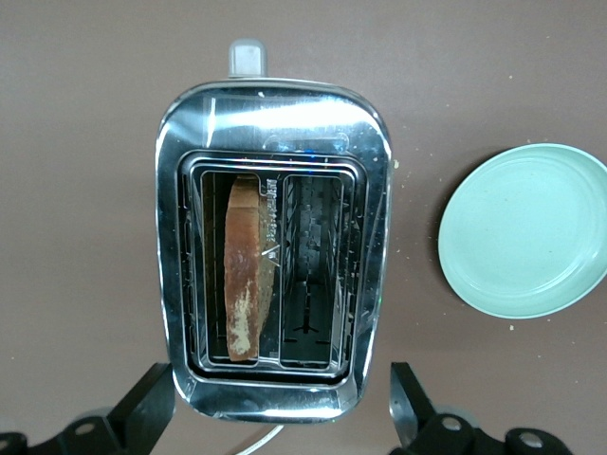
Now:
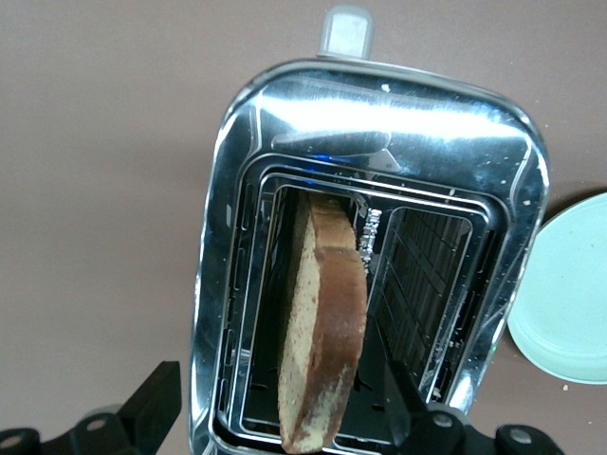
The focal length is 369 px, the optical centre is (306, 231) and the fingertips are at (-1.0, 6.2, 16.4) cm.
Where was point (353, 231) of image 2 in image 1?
[258, 197]
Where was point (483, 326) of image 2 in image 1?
[368, 255]
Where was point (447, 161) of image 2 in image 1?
[312, 138]
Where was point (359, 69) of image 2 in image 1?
[241, 84]
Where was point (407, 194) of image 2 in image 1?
[296, 166]
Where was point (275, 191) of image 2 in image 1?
[201, 176]
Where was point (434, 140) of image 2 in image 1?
[301, 125]
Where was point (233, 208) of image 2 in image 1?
[174, 192]
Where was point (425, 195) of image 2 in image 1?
[309, 165]
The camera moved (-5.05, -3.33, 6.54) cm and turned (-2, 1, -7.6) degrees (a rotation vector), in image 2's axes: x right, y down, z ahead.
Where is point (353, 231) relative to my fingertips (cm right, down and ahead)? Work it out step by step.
Same point in image 1: (258, 197)
Lens distortion: small
Corrected for the turn = (258, 197) rotated by (2, -1, 7.6) degrees = (257, 177)
Disparity in x = 257 - 353 = -96 px
Pixels from centre = 257 - 306 = -49 px
Depth = (focal length * move right - pixels from centre * move ahead) / disparity = (369 * (-5.05) - (-49) * 6.54) / (-96) = (-1863.45 - (-320.46)) / (-96) = -1542.99 / (-96) = 16.1 cm
Right of the camera = (x - centre x) * depth / focal length = (353 - 306) * 16.1 / 369 = 2.1 cm
Down from the camera = (y - centre y) * depth / focal length = (231 - 231) * 16.1 / 369 = 0.0 cm
From the fingertips = (right, down, depth) - fingertips = (2.1, 0.0, 16.1) - (-1.0, 6.2, 16.4) = (3.1, -6.2, -0.3) cm
Between the fingers? no
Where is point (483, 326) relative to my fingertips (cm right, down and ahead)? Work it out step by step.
Same point in image 1: (368, 255)
Lens distortion: small
Corrected for the turn = (368, 255) rotated by (2, -1, 7.6) degrees = (358, 250)
Disparity in x = 358 - 483 = -125 px
Pixels from centre = 358 - 306 = 52 px
Depth = (focal length * move right - pixels from centre * move ahead) / disparity = (369 * (-5.05) - 52 * 6.54) / (-125) = (-1863.45 - 340.08) / (-125) = -2203.53 / (-125) = 17.6 cm
Right of the camera = (x - centre x) * depth / focal length = (483 - 306) * 17.6 / 369 = 8.4 cm
Down from the camera = (y - centre y) * depth / focal length = (326 - 231) * 17.6 / 369 = 4.5 cm
From the fingertips = (right, down, depth) - fingertips = (8.4, 4.5, 17.6) - (-1.0, 6.2, 16.4) = (9.4, -1.7, 1.2) cm
Between the fingers? no
